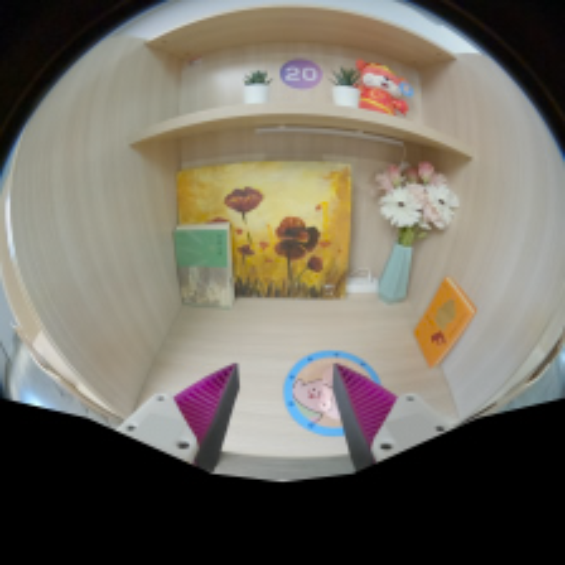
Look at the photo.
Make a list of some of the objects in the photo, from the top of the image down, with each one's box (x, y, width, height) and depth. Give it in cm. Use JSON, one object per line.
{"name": "yellow flower painting", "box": [177, 161, 174, 137], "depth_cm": 57.7}
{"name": "white and pink flower", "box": [419, 161, 15, 23], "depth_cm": 38.8}
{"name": "small potted plant", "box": [376, 161, 83, 142], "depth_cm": 42.4}
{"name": "white and pink flower", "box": [386, 164, 18, 23], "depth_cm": 44.6}
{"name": "white and pink flower", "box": [404, 166, 15, 18], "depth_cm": 45.2}
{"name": "white and pink flower", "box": [376, 174, 17, 20], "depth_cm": 48.6}
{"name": "white and pink flower", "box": [406, 184, 23, 23], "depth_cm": 41.4}
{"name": "white and pink flower", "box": [381, 187, 40, 40], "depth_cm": 45.2}
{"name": "white and pink flower", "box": [429, 187, 30, 43], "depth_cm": 40.6}
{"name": "white and pink flower", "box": [421, 204, 20, 26], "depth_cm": 42.0}
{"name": "green book", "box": [174, 222, 61, 86], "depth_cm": 58.3}
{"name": "light blue vase", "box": [378, 242, 33, 61], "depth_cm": 57.8}
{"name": "white power strip", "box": [346, 275, 32, 20], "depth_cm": 69.5}
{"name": "orange book", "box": [414, 277, 63, 89], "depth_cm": 39.2}
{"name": "round blue coaster", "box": [282, 351, 99, 85], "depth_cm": 38.1}

